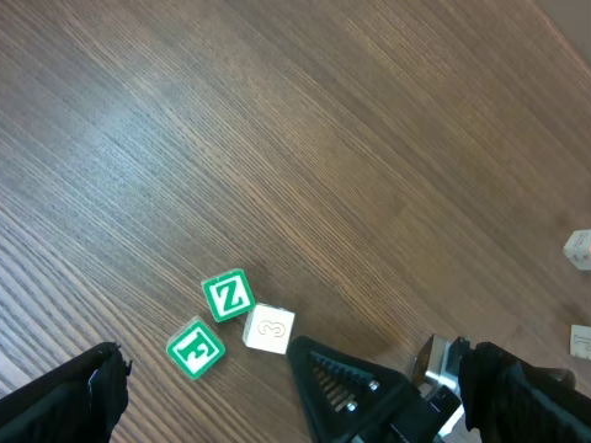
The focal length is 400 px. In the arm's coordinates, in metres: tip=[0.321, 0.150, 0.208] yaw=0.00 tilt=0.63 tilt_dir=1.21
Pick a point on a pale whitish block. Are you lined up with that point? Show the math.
Pale whitish block: pixel (270, 320)
Spot straight below the gripper: (227, 304)
Error right in the image: about 0.031 m
Error up in the image: about -0.012 m
Image right, in the arm's axes = (cos(yaw), sin(yaw)) = (cos(0.00), sin(0.00)) = (1.000, 0.000)
Image up, in the arm's axes = (-sin(yaw), cos(yaw)) = (0.000, 1.000)
Move = error right * image right + error up * image up = 0.031 * (1.000, 0.000) + (-0.012) * (0.000, 1.000) = (0.031, -0.012) m
Target = tip + move = (0.321, 0.150) + (0.031, -0.012) = (0.352, 0.138) m
Length of the move = sqrt(0.031^2 + (-0.012)^2) = 0.033 m
Lined up (within 0.02 m)? 0.033 >= 0.02, so no
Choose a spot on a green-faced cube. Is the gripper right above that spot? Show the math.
Green-faced cube: pixel (227, 288)
Spot straight below the gripper: (227, 304)
Error right in the image: about -0.001 m
Error up in the image: about 0.011 m
Image right, in the arm's axes = (cos(yaw), sin(yaw)) = (cos(0.00), sin(0.00)) = (1.000, 0.000)
Image up, in the arm's axes = (-sin(yaw), cos(yaw)) = (0.000, 1.000)
Move = error right * image right + error up * image up = -0.001 * (1.000, 0.000) + 0.011 * (0.000, 1.000) = (-0.001, 0.011) m
Target = tip + move = (0.321, 0.150) + (-0.001, 0.011) = (0.320, 0.161) m
Length of the move = sqrt((-0.001)^2 + 0.011^2) = 0.011 m
Lined up (within 0.02 m)? 0.011 < 0.02, so yes
